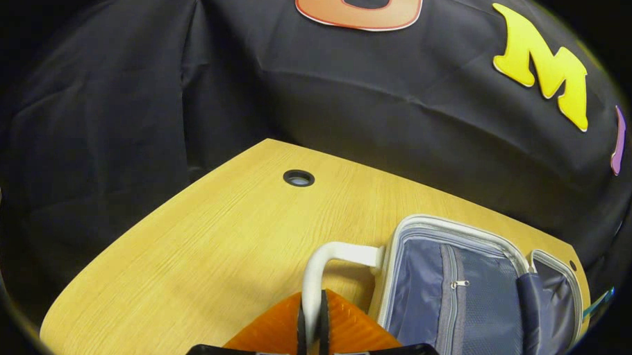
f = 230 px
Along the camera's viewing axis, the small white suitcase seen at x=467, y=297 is 159 millimetres out.
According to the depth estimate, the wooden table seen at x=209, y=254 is 184 millimetres from the camera.
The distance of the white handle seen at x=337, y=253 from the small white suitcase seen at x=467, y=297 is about 157 millimetres.
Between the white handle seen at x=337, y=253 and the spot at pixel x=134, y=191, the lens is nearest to the white handle seen at x=337, y=253.
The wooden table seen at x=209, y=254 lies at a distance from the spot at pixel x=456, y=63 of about 488 millimetres.
